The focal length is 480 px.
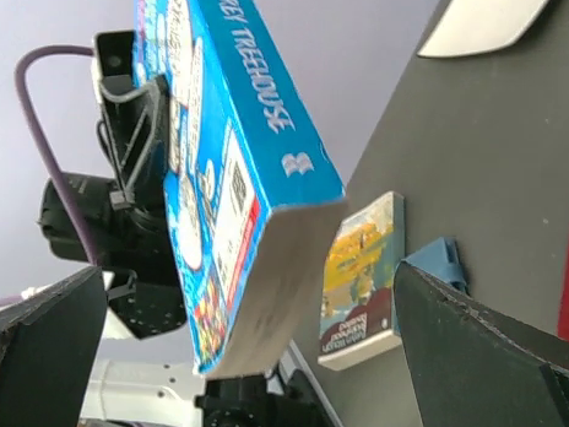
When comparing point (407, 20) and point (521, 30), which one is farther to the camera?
point (407, 20)

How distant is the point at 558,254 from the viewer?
387 mm

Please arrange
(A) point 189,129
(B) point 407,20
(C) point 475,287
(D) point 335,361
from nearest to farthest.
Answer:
1. (A) point 189,129
2. (C) point 475,287
3. (D) point 335,361
4. (B) point 407,20

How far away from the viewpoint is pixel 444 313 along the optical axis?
114 millimetres

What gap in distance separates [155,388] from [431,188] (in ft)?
1.275

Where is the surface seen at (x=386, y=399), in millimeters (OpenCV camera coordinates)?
(104, 190, 495)

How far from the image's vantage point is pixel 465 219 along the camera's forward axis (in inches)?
19.87

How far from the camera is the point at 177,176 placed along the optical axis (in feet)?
0.754

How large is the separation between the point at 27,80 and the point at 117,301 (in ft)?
1.510

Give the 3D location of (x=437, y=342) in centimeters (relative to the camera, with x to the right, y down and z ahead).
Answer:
(3.7, 3.1, 11.8)

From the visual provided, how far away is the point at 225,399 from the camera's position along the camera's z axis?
513mm

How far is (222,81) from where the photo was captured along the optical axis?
0.137 metres

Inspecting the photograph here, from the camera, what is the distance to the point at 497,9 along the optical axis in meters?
0.590

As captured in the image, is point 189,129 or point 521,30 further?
point 521,30

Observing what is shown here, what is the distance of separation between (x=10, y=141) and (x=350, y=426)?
0.617 meters

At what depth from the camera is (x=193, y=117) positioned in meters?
0.179

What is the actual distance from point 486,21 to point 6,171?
70.2 centimetres

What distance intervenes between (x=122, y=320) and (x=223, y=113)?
0.325 m

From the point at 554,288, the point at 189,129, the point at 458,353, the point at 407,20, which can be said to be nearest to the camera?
the point at 458,353

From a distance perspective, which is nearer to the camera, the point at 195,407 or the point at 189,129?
the point at 189,129

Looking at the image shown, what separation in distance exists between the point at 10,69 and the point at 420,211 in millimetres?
608

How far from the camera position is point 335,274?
0.645 m

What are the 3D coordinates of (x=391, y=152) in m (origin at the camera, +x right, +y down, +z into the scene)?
(0.156, -0.089, 0.708)
